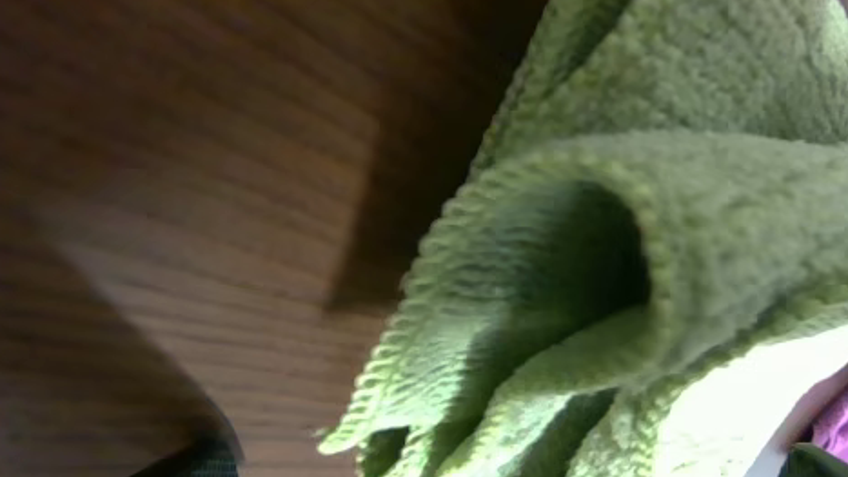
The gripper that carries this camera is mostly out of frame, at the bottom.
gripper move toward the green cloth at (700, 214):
right by 2.0cm, up by 5.2cm and back by 1.9cm
